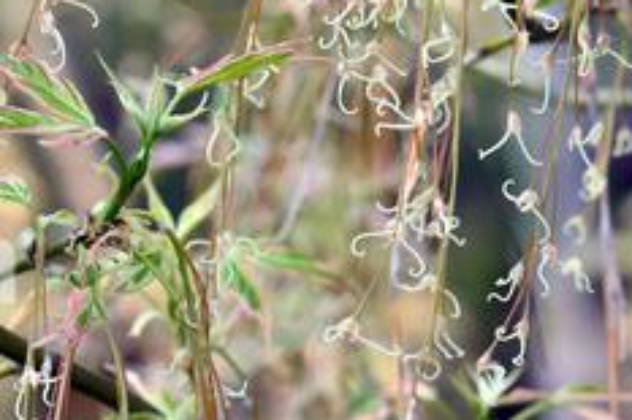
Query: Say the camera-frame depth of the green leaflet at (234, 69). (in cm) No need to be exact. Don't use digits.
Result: fifty-four centimetres
